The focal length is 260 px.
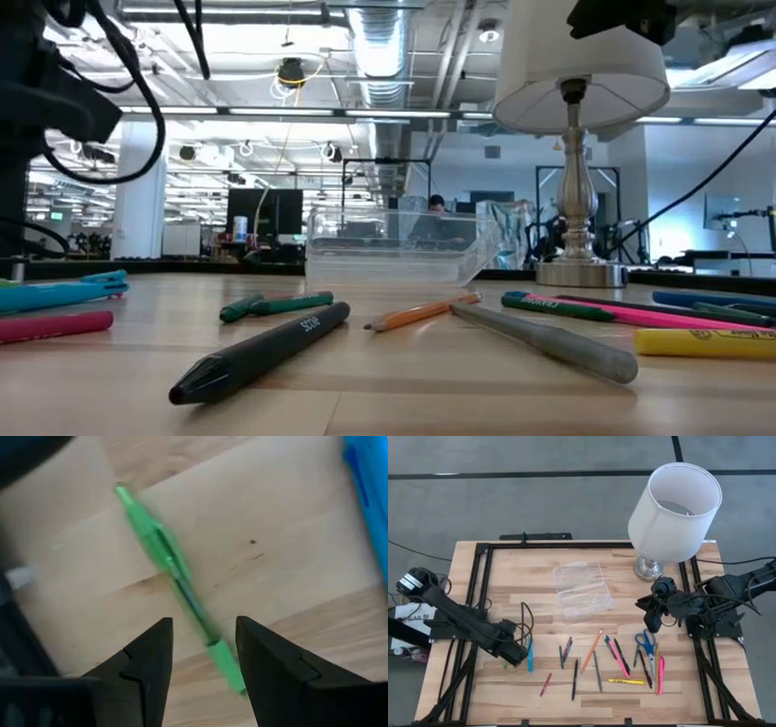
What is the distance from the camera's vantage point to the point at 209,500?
13.3 centimetres

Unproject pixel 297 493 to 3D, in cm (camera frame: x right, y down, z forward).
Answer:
(4.9, -4.2, 12.7)

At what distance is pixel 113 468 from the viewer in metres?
0.132

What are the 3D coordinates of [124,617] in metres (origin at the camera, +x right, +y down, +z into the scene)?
(-0.043, 0.022, 0.160)

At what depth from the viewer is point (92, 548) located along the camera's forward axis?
0.148 m

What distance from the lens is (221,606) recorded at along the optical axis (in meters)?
0.151

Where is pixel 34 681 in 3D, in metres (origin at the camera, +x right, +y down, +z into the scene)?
(-0.022, 0.014, 0.035)

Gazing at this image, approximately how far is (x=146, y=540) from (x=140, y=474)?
0.034 m

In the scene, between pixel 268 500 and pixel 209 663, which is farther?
pixel 209 663

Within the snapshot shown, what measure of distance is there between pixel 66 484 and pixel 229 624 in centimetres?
11.9

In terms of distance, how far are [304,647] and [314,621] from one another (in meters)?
0.017

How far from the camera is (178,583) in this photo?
0.485ft

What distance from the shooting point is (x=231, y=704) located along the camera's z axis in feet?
0.567

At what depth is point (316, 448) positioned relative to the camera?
0.396 ft

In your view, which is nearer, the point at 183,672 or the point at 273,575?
the point at 273,575

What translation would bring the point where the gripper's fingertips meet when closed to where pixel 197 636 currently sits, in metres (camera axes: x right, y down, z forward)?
(-0.003, 0.013, 0.049)

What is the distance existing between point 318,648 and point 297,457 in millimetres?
104

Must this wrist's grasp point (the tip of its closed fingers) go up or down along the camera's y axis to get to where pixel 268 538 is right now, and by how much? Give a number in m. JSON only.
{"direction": "up", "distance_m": 0.042}

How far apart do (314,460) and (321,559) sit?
0.156 feet

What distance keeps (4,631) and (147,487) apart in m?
0.124

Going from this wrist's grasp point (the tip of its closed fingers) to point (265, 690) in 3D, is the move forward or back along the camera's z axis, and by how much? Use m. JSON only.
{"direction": "back", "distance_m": 0.032}

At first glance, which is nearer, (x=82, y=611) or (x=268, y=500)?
(x=268, y=500)

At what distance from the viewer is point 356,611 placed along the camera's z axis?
143 millimetres

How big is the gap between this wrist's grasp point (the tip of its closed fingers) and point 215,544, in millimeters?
50

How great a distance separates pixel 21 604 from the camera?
165 millimetres
